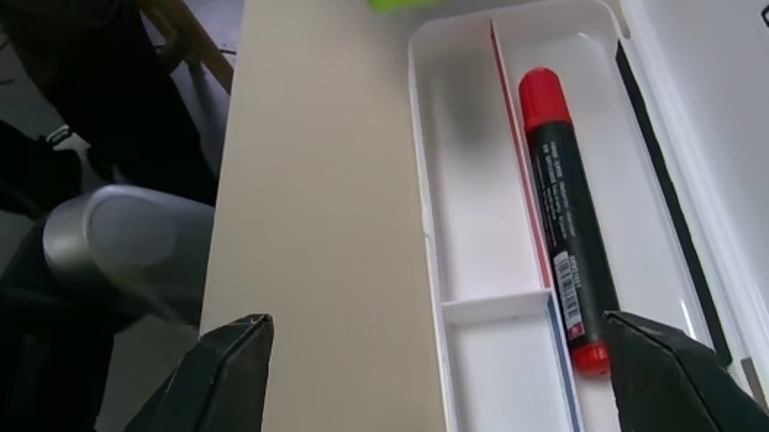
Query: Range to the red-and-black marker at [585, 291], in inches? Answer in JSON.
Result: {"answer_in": 7.0}
